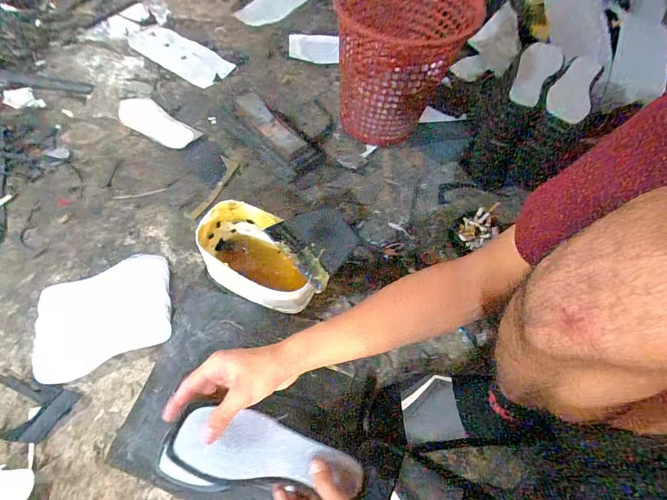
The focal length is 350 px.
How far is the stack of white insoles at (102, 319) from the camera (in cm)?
59.4
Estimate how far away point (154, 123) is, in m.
0.797
